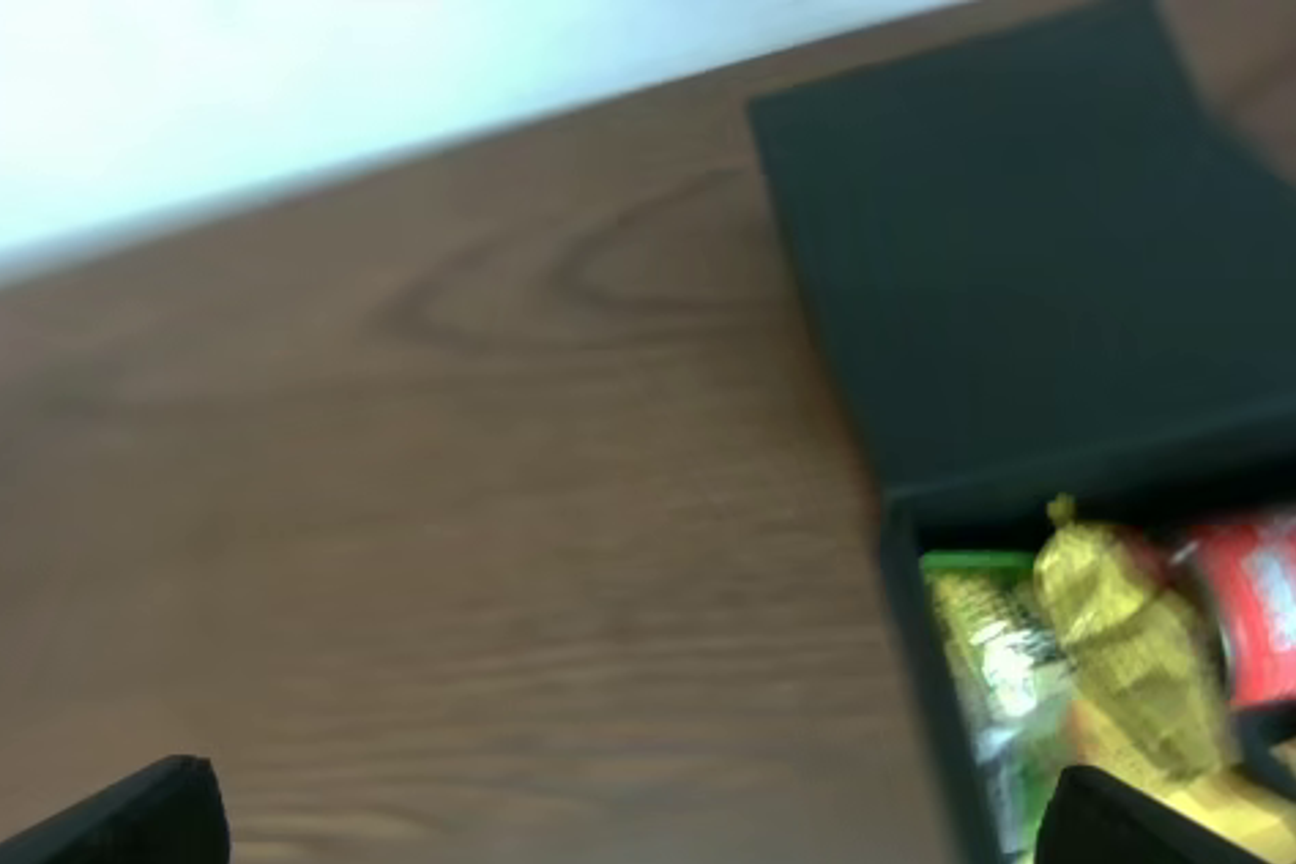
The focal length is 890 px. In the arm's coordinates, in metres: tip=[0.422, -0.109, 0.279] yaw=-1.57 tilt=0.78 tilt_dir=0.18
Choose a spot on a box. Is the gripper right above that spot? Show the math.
Box: pixel (1119, 337)
Spot straight below the gripper: (741, 786)
Offset right in the picture ≈ 0.146 m
Offset up in the picture ≈ 0.158 m
Picture right, in the arm's axes = (cos(yaw), sin(yaw)) = (cos(-1.57), sin(-1.57)) = (0.001, -1.000)
Picture up, in the arm's axes = (-sin(yaw), cos(yaw)) = (1.000, 0.001)
Move = offset right × picture right + offset up × picture up = 0.146 × (0.001, -1.000) + 0.158 × (1.000, 0.001) = (0.158, -0.146) m
Target = tip + move = (0.422, -0.109) + (0.158, -0.146) = (0.580, -0.255) m
Length of the move = √(0.158² + (-0.146)²) = 0.215 m
Lined up (within 0.02 m)? 0.215 ≥ 0.02, so no
